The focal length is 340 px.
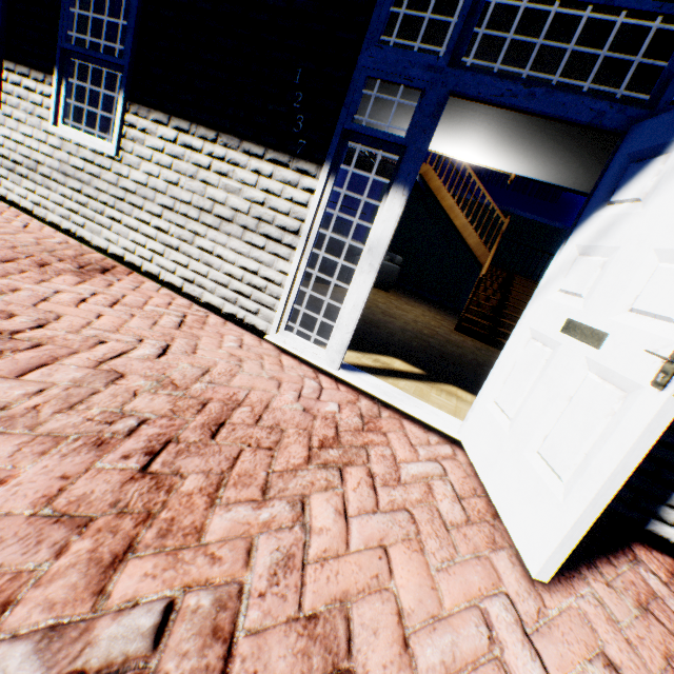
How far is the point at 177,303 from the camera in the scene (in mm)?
3266

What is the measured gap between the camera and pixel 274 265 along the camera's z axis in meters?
2.98

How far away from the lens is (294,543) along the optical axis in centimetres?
134

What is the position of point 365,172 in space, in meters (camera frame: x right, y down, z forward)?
(1.01, -5.73, 11.72)

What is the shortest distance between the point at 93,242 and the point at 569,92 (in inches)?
177

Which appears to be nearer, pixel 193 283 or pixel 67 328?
pixel 67 328

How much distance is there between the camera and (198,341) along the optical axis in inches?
105

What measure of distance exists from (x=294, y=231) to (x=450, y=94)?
1472mm

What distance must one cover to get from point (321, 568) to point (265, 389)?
4.23 ft

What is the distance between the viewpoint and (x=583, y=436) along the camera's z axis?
152 cm

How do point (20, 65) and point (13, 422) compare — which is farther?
point (20, 65)

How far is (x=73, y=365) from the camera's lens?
71.7 inches

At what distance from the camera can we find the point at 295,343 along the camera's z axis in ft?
9.89

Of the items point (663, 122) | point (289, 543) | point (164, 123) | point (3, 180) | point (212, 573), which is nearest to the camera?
point (212, 573)

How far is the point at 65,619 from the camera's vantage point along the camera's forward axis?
0.88 m

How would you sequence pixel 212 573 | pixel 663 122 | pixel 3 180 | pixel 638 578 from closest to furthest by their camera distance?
pixel 212 573, pixel 663 122, pixel 638 578, pixel 3 180

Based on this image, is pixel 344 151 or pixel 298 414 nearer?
pixel 298 414

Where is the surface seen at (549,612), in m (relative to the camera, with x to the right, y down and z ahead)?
(0.95, 1.23, 1.50)

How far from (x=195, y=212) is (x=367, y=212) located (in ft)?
31.5

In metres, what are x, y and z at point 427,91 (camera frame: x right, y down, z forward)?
(0.62, -1.69, 2.32)

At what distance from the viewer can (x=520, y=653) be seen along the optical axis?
50.1 inches

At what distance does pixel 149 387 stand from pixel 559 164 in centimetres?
647

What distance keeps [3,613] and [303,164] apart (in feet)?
9.43
